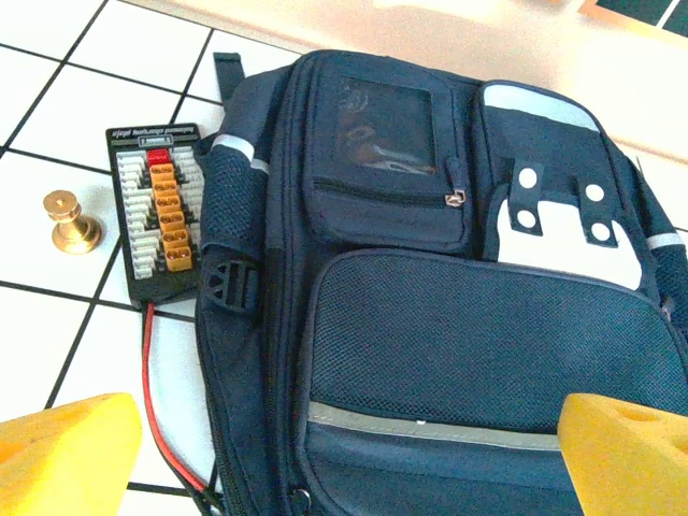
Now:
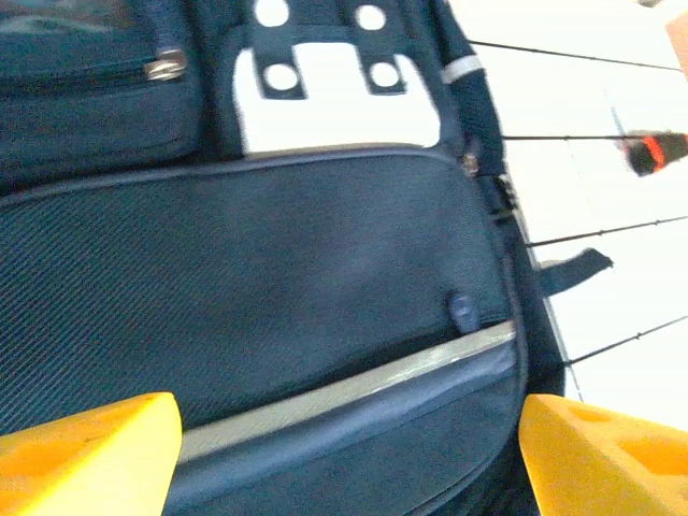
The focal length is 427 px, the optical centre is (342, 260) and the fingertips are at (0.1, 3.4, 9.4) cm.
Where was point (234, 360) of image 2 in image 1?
[479, 394]
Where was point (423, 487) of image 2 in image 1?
out of view
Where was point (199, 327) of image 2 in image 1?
[462, 364]
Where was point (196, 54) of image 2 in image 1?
[471, 195]
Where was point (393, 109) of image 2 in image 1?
[605, 256]
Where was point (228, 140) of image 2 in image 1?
[488, 249]
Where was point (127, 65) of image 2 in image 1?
[434, 194]
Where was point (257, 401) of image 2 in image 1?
[488, 425]
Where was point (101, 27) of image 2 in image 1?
[424, 172]
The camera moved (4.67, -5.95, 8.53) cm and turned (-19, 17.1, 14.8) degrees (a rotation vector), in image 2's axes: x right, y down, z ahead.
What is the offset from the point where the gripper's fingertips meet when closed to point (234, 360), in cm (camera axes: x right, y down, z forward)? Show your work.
In image 1: (479, 394)
Lens distortion: small
With the camera's turn undone = (479, 394) rotated by (19, -17.1, -14.8) degrees = (354, 226)
Shift in y = 226 - 360 = -134 px
Pixels from centre = 226 - 260 = -34 px
Depth = (focal length × move down - pixels from centre × move ahead) / shift = (427 × (-5.95) - (-34) × 8.53) / (-134) = (-2540.65 - (-290.02)) / (-134) = -2250.63 / (-134) = 16.8 cm
Right of the camera = (x - centre x) × depth / focal length = (234 - 342) × 16.8 / 427 = -4.2 cm
Down from the camera = (y - centre y) × depth / focal length = (360 - 260) × 16.8 / 427 = 3.9 cm
Offset = (right, down, depth) - fingertips = (-4.2, 3.9, 16.8) - (0.1, 3.4, 9.4) = (-4.3, 0.5, 7.4) cm
Would the fingertips close on that exact spot? no
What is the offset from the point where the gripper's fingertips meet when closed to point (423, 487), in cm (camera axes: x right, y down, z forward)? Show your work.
In image 1: out of view, so can't triangulate
Estimated depth ≈ 18.0 cm
Right of the camera ≈ 3.5 cm
Down from the camera ≈ 9.7 cm
Offset = (right, down, depth) - fingertips = (3.5, 9.7, 18.0) - (0.1, 3.4, 9.4) = (3.4, 6.3, 8.6) cm
Would the fingertips close on that exact spot? no
